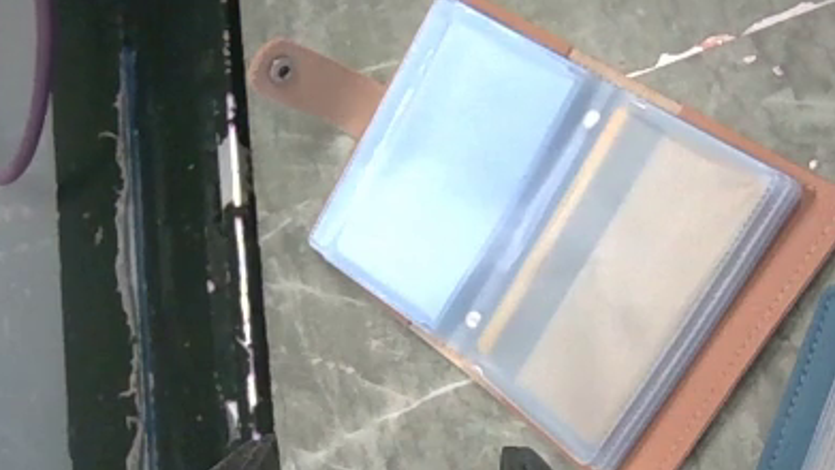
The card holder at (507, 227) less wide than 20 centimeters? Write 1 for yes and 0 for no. 1
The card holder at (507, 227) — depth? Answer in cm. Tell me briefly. The depth is 28.8 centimeters.
